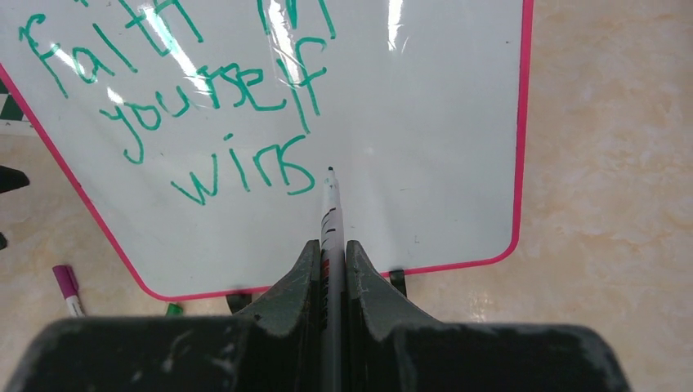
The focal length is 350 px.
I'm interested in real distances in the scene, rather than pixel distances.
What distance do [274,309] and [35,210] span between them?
0.501 meters

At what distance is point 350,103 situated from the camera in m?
0.240

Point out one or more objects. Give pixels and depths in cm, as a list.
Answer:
- slim white marker [331,212]: 15.7 cm

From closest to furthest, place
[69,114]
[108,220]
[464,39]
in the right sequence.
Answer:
[464,39] < [69,114] < [108,220]

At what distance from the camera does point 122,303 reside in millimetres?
375

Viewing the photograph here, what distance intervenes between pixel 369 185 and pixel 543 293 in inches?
7.59

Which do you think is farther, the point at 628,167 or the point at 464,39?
the point at 628,167

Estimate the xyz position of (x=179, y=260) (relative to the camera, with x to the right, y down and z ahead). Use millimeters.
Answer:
(-152, 56, 319)

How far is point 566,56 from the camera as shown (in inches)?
14.58

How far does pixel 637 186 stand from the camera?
1.076ft

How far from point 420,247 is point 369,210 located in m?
0.056

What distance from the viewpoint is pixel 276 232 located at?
29.9 cm

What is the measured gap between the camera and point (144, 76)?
23.6cm

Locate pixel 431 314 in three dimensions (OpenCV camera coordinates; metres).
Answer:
(0.079, 0.108, 0.328)

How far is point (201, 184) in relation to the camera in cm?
27.8

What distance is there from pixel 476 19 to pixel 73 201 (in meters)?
0.468

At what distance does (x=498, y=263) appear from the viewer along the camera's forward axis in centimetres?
33.0

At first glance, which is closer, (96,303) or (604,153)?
(604,153)
